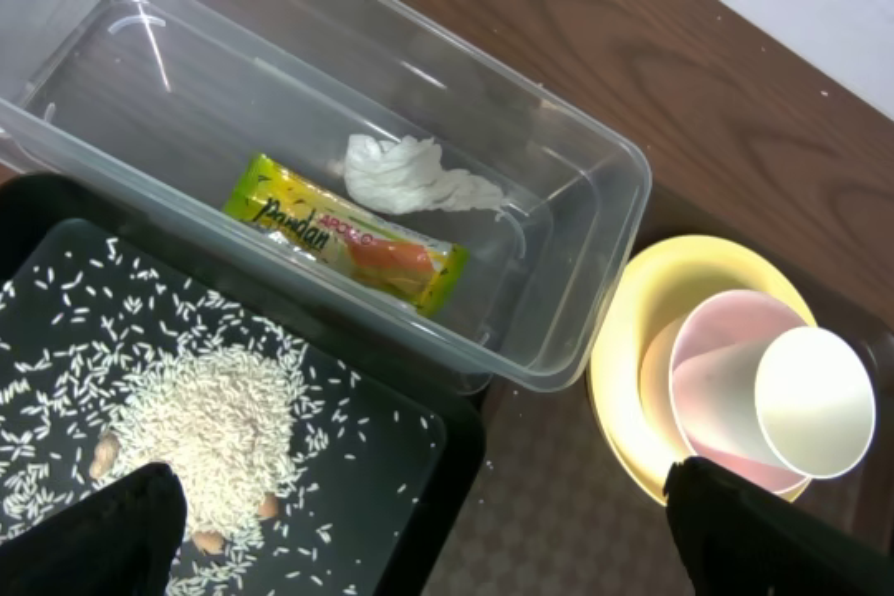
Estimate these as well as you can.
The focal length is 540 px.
how far the yellow plate seen at (687, 267) from gripper fingers
Reply in plain English.

That's about 331 mm.

What distance along the pointing axis separates the jaws from the black tray seen at (17, 234)? Reply in plain English.

Estimated 189 mm.

How far to go forward till I'm level with the white cup seen at (772, 394)? Reply in plain English.

The white cup seen at (772, 394): 153 mm.

Q: lateral offset of the yellow-green wrapper seen at (389, 257) from the end effector's fingertips. Reply in plain English.

Around 18 mm to the left.

If the gripper were to line up with the white cup seen at (772, 394), would it shift left or right? Reply in plain English.

right

